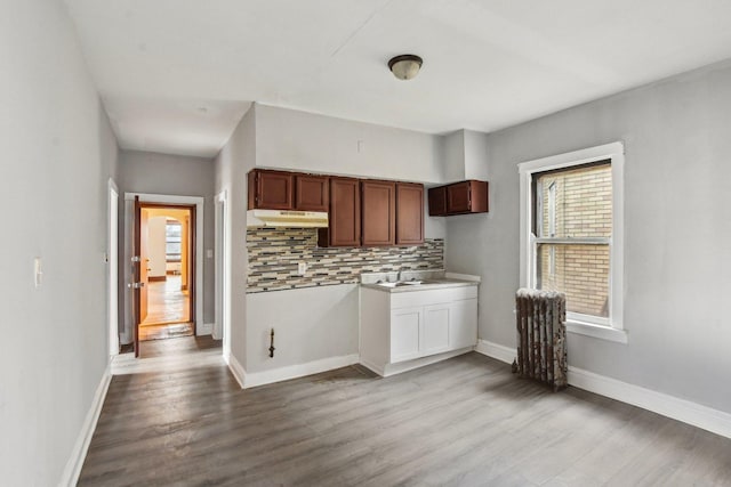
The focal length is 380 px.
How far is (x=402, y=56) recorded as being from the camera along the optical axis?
2664 millimetres

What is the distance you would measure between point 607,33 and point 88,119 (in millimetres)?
3668

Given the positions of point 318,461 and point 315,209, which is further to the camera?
point 315,209

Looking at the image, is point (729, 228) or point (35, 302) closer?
point (35, 302)

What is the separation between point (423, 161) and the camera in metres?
4.59

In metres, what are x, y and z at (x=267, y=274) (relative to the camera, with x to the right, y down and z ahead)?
(-0.98, 0.31, 3.86)

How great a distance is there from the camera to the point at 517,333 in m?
3.96

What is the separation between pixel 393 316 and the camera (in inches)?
156

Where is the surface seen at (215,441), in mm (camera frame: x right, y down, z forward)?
(-1061, 1404, 2709)

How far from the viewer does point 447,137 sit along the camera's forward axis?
4723 mm

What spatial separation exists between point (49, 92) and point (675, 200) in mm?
4182

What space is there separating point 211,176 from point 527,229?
450cm

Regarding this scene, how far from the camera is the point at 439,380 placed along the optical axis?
153 inches

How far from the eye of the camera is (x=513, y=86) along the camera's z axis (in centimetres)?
321

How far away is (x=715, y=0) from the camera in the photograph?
208 centimetres

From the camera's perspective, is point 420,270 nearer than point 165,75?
No

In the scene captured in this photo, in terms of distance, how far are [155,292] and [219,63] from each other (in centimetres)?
868

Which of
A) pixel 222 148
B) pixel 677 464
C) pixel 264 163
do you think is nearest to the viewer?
pixel 677 464

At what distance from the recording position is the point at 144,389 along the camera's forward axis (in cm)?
364

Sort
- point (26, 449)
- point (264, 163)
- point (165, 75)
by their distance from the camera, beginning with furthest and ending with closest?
point (264, 163) → point (165, 75) → point (26, 449)

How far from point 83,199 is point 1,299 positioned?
170 centimetres

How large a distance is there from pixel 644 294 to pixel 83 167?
4.47m

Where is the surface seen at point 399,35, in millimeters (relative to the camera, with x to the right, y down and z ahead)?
(213, -1315, 2426)
